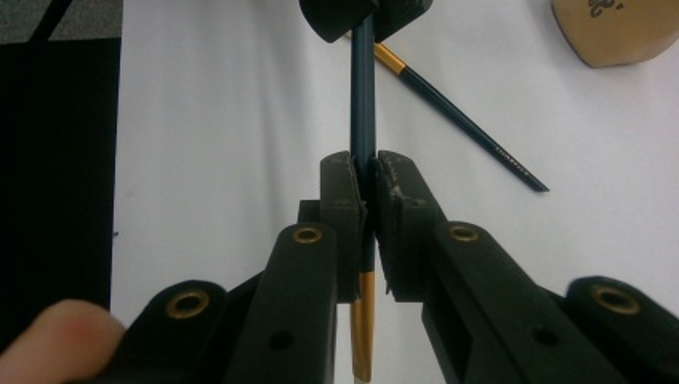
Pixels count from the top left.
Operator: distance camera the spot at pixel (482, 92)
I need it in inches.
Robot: ~8.6 in.
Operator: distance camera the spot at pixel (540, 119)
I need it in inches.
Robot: ~8.6 in.
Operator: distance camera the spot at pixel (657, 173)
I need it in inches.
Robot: ~8.5 in.
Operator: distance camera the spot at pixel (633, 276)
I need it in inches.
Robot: ~7.4 in.
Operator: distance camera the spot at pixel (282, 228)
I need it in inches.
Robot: ~6.7 in.
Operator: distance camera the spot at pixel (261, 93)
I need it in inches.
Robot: ~7.7 in.
